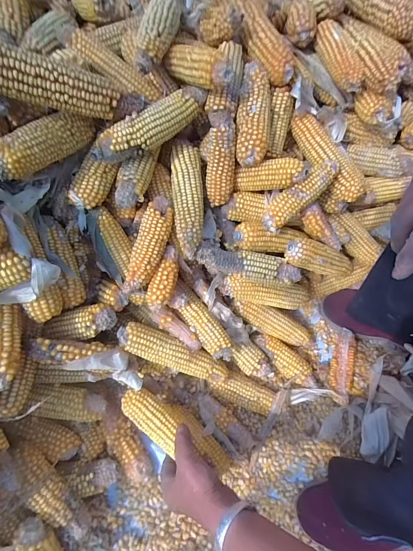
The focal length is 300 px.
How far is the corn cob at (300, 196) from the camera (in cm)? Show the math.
Opposite edges: (263, 224), (338, 165)
Physical size ≈ 14.8 cm
Apparent size = √((338 - 263)² + (224 - 165)²) = 95 px
Depth = focal length · physical size / apparent size = 300 · 14.8 / 95 = 46.7 cm
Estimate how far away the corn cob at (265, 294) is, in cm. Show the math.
Opposite edges: (221, 286), (309, 299)
Physical size ≈ 15.8 cm
Apparent size = √((309 - 221)² + (299 - 286)²) = 89 px
Depth = focal length · physical size / apparent size = 300 · 15.8 / 89 = 53.3 cm
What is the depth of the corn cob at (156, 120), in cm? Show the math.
Opposite edges: (93, 154), (207, 95)
Physical size ≈ 17.8 cm
Apparent size = √((207 - 93)² + (154 - 95)²) = 128 px
Depth = focal length · physical size / apparent size = 300 · 17.8 / 128 = 41.7 cm
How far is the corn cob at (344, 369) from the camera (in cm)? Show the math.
Opposite edges: (350, 331), (341, 401)
Physical size ≈ 13.5 cm
Apparent size = √((350 - 341)² + (401 - 331)²) = 71 px
Depth = focal length · physical size / apparent size = 300 · 13.5 / 71 = 57.0 cm
